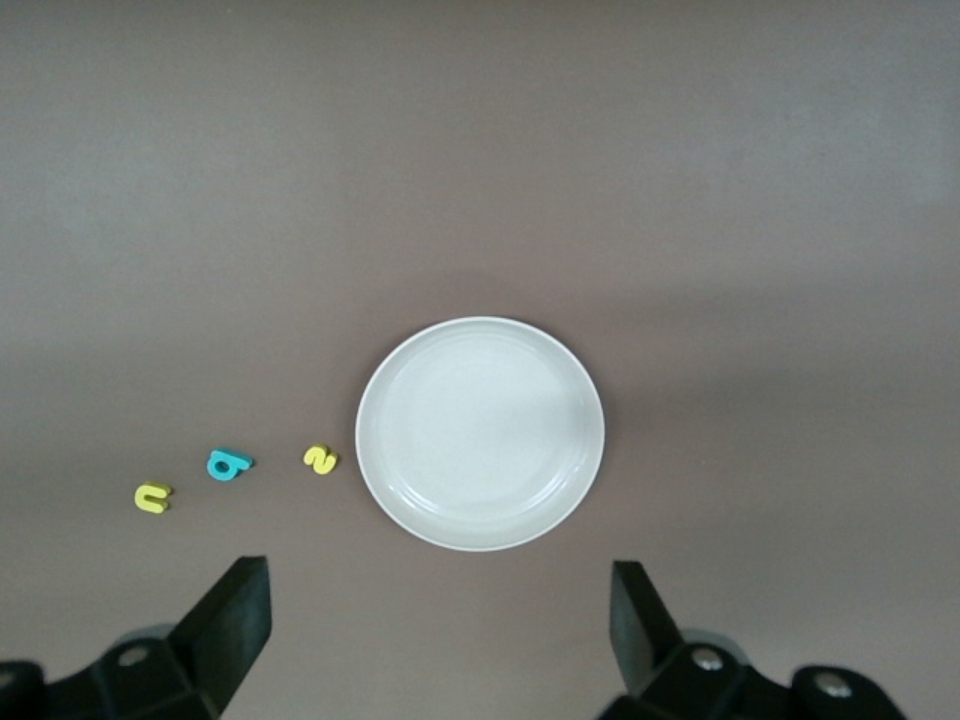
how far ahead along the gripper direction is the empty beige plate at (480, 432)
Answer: 0.318 metres
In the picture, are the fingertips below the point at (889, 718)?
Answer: no
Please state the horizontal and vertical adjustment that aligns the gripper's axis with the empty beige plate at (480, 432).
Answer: right: 0.011 metres, down: 0.036 metres
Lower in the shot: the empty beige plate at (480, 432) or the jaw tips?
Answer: the jaw tips
